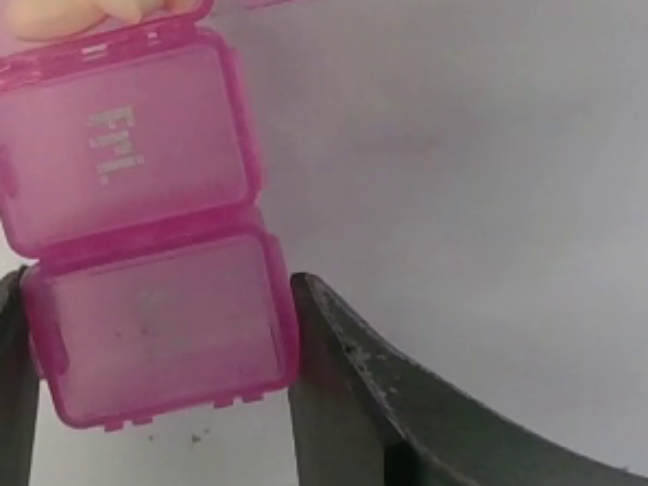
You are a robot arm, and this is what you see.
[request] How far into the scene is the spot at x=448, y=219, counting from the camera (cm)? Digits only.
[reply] 17
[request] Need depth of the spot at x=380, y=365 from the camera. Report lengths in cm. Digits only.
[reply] 11
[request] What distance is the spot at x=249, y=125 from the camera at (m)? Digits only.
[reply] 0.12
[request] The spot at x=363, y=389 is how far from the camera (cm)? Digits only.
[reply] 10
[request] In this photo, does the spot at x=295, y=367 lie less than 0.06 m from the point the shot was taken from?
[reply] No
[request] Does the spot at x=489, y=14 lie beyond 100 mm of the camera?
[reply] Yes
